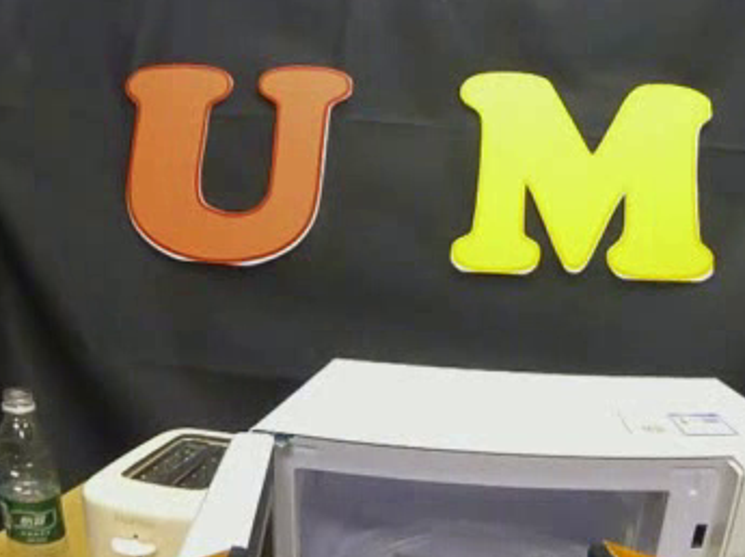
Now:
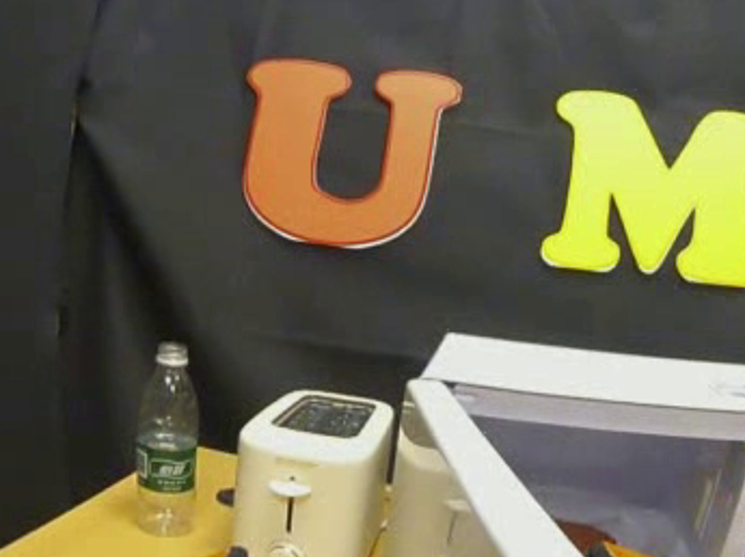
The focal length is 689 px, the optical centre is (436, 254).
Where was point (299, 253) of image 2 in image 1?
[188, 273]
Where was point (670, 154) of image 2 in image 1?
[593, 136]
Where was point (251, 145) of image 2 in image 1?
[133, 160]
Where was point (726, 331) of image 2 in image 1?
[664, 333]
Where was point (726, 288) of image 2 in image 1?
[665, 283]
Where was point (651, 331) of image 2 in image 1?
[576, 338]
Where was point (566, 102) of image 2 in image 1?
[471, 87]
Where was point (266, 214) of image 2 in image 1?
[152, 234]
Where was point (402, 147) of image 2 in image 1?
[291, 151]
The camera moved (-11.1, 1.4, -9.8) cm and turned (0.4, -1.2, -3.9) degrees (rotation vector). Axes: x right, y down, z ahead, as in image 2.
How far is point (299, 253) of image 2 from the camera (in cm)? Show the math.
Match in image 1: (188, 273)
Lens distortion: too large to triangulate
Depth: about 95.2 cm
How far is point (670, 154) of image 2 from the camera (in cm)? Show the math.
Match in image 1: (593, 136)
Lens distortion: too large to triangulate
Depth: about 94.8 cm
